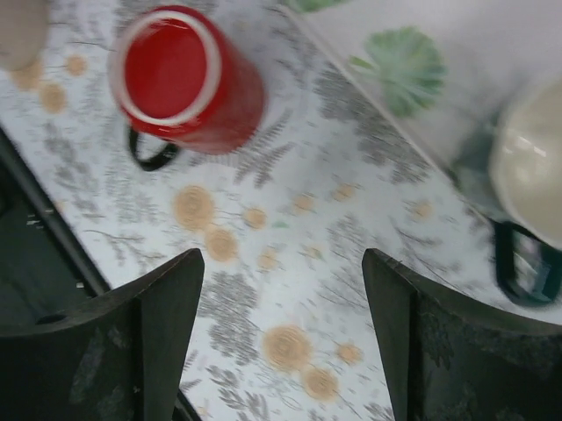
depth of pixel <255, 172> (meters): 0.292
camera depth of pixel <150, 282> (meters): 0.102
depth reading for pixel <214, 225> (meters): 0.302
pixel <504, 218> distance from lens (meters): 0.201
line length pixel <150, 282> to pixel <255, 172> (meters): 0.199
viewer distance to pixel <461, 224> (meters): 0.265
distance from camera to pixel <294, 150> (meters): 0.285
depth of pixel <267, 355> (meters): 0.301
